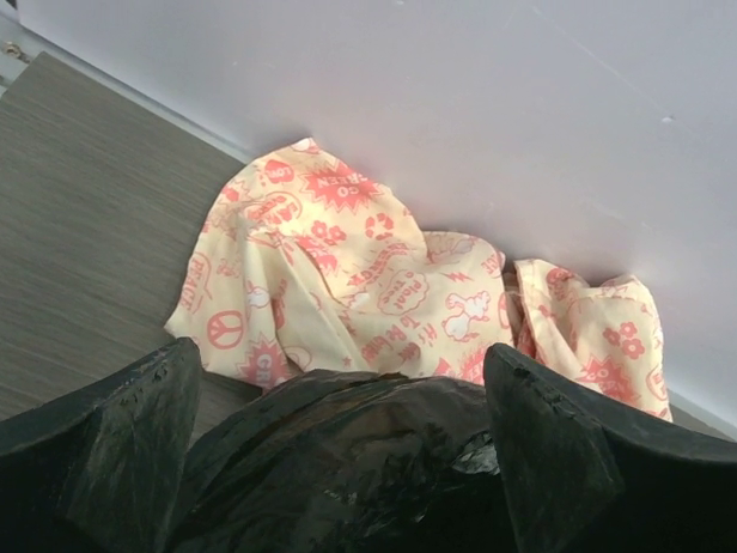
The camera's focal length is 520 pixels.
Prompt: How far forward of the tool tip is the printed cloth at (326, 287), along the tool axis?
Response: 18.2 cm

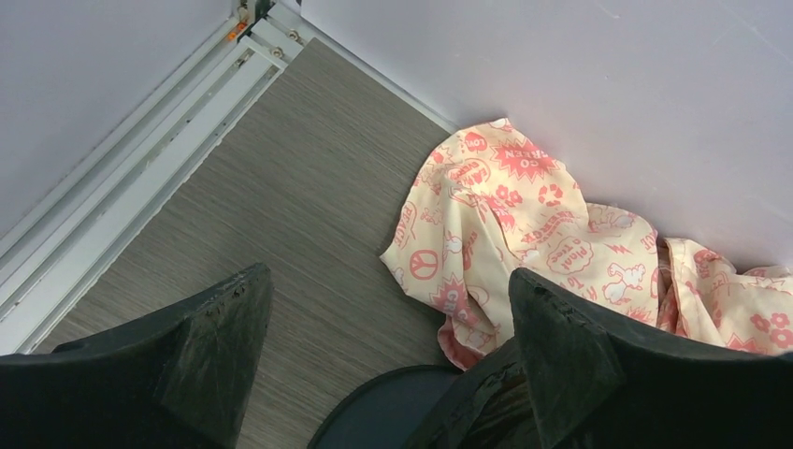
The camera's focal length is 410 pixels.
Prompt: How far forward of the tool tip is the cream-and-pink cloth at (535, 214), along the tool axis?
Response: 20.7 cm

